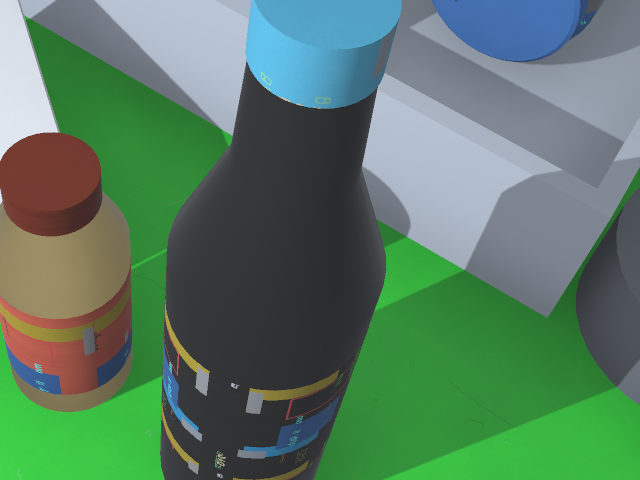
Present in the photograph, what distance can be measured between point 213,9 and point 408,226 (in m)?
0.126

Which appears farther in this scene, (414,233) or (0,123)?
(414,233)

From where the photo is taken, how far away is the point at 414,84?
512mm

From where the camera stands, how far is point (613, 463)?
1.354 ft

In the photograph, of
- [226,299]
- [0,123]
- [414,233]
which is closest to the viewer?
[226,299]

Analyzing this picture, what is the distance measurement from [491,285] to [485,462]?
0.084 m

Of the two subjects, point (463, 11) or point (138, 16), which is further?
point (463, 11)

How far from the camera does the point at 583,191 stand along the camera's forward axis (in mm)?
392

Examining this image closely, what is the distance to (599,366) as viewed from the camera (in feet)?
1.434

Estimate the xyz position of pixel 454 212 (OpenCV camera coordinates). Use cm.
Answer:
(5.7, -1.2, 43.3)

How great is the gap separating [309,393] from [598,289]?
18.4 centimetres

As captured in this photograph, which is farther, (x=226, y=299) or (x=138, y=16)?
(x=138, y=16)

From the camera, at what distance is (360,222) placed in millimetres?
254

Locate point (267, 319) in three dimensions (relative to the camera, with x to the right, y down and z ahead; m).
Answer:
(-0.013, 0.020, 0.258)

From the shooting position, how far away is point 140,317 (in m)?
0.420

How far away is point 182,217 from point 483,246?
198 millimetres

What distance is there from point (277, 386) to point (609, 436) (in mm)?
194

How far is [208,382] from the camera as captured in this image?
28.9 cm

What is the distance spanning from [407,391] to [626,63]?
0.770 ft

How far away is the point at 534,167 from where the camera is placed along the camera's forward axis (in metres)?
0.396

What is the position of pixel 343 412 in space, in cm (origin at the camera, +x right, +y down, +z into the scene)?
(0.9, 6.8, 40.9)

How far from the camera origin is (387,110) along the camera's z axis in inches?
16.24

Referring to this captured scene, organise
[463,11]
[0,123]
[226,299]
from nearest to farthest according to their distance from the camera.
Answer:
[226,299]
[0,123]
[463,11]
